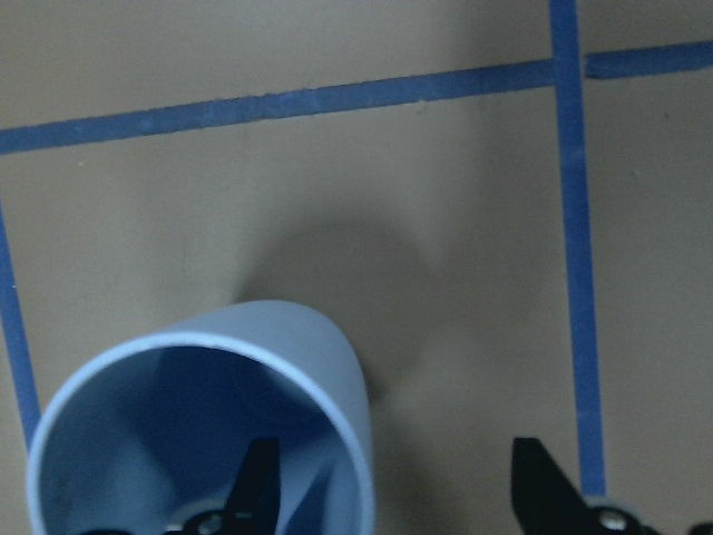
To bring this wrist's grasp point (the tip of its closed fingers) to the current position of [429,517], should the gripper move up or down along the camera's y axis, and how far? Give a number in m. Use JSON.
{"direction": "down", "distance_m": 0.048}

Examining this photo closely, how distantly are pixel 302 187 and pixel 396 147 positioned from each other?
0.040 m

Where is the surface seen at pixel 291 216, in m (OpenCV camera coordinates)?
(-0.028, -0.020, 0.206)

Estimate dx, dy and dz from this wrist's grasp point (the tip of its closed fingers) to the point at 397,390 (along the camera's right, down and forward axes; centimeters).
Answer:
(0.3, -0.7, 5.2)

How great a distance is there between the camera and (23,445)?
0.744 feet

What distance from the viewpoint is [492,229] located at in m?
0.201

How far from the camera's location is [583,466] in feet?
0.694

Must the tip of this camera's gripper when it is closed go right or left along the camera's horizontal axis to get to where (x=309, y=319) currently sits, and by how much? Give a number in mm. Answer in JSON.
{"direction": "left", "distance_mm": 31}

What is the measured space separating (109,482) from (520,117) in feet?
0.594

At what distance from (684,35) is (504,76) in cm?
6.7

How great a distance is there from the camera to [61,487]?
122 mm

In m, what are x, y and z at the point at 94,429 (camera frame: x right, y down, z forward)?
(-0.069, 0.042, 0.133)

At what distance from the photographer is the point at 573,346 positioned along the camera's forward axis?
8.09 inches

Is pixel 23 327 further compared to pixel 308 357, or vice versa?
pixel 23 327

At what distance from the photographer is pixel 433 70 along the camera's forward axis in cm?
19.6

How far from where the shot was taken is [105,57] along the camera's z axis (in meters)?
0.203

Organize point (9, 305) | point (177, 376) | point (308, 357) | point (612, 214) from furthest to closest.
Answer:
point (9, 305), point (612, 214), point (177, 376), point (308, 357)

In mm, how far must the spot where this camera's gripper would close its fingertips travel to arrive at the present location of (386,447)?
58

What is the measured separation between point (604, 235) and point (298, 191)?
121 mm

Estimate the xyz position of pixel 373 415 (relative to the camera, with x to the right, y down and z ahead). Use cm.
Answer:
(0.5, 6.2, 21.4)

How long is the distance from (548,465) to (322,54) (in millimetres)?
160

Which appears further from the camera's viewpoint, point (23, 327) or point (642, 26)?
point (23, 327)

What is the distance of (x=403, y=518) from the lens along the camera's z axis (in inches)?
8.64

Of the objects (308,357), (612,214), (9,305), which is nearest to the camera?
(308,357)

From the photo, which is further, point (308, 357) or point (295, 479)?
point (295, 479)

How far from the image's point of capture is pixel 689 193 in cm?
19.5

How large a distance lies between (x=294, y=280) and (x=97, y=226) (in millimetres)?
84
